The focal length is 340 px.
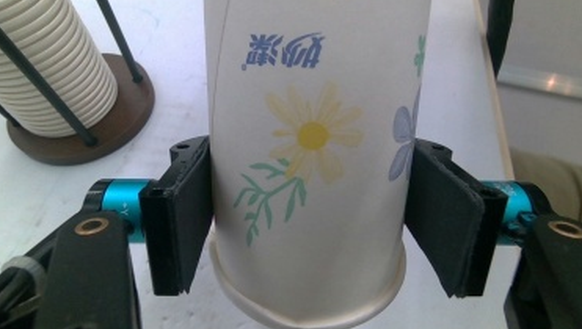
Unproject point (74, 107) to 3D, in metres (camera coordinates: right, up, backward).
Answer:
(-0.144, 0.038, -0.218)

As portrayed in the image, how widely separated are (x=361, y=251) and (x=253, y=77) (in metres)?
0.05

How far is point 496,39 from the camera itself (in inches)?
12.16

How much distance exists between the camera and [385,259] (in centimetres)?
9.9

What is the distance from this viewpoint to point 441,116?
26.5 centimetres

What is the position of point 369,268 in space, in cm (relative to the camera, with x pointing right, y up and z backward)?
(2.2, -2.9, -9.6)

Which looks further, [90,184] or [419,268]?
[90,184]

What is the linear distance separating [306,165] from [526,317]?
54 millimetres

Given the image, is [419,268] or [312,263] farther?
[419,268]

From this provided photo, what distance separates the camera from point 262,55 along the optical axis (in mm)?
75

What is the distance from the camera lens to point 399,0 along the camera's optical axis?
0.240 ft

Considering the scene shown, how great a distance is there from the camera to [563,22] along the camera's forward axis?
1.16 metres

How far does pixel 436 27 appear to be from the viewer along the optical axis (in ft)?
1.07

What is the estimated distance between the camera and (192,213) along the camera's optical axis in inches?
3.35

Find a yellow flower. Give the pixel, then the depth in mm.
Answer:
(312, 141), 81 mm

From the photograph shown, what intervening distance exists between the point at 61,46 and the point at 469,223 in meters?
0.23

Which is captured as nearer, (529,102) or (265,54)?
(265,54)

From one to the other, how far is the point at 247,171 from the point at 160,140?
184mm
